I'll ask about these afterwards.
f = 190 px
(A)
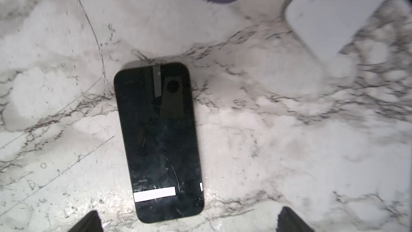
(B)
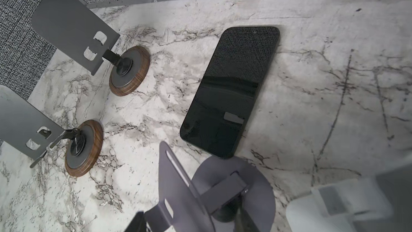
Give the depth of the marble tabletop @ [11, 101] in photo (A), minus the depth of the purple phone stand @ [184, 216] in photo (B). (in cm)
5.9 centimetres
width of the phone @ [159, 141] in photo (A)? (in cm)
7.0 centimetres
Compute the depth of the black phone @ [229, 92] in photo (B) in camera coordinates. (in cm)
20.7 centimetres
